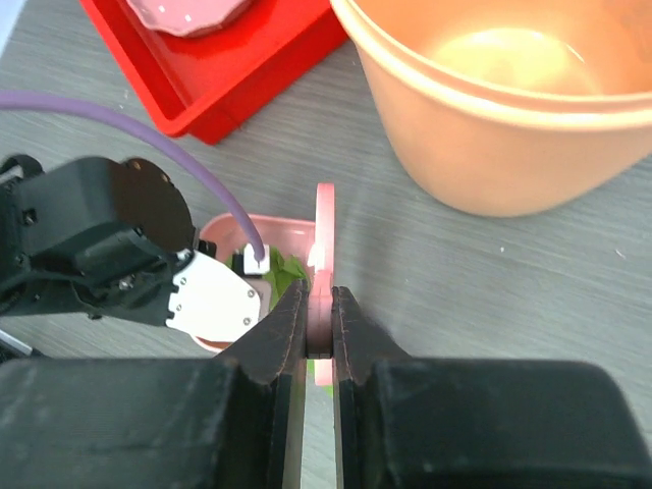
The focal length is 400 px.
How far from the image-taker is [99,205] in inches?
7.06

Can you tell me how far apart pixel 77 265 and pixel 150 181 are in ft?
0.184

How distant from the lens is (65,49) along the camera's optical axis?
0.541 metres

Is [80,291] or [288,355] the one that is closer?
[288,355]

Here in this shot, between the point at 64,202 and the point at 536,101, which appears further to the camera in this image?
the point at 64,202

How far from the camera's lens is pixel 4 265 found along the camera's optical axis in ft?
0.592

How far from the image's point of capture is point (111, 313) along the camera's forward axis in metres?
0.281

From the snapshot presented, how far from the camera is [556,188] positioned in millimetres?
248

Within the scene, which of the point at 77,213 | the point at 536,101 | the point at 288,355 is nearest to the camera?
the point at 288,355

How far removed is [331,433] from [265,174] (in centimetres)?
27.2

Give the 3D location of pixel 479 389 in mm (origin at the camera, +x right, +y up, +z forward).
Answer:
(13, -12, 33)

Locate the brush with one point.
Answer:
(326,219)

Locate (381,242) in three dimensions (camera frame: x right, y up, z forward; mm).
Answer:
(53, 1, 393)

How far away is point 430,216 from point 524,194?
12.8cm

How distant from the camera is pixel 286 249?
40.9cm

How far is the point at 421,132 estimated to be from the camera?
0.222 meters

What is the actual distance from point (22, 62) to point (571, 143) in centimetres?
69.4

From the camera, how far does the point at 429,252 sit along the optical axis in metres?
0.381
